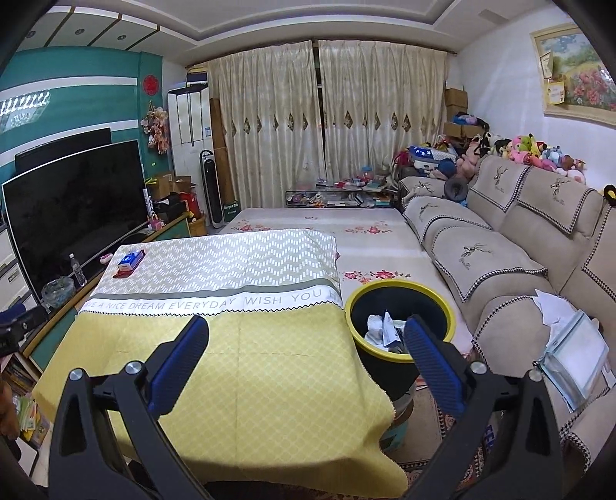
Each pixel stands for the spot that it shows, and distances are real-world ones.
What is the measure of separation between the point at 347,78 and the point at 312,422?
3.049 meters

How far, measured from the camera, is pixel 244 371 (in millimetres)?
285

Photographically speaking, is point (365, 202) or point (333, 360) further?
point (365, 202)

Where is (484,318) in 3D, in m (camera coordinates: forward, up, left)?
(0.736, -0.270, -0.730)

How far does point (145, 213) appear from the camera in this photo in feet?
6.160

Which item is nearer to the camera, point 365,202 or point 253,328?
point 253,328

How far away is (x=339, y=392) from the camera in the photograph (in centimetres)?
25.4

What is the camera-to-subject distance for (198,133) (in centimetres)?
229.4

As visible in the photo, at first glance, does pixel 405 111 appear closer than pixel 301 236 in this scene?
No

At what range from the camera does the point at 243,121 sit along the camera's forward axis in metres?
2.585

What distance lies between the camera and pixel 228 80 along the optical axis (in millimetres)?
2336

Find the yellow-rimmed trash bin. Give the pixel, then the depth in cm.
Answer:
(354, 307), 48.5 cm

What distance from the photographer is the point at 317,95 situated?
2.392 meters

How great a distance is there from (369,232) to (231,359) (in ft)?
5.874

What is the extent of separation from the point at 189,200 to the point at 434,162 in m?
2.577

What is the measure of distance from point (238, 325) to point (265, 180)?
2.785 meters

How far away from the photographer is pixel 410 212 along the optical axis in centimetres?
187.4

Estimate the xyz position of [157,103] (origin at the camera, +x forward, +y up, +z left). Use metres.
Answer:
(1.948, 1.742, 1.726)
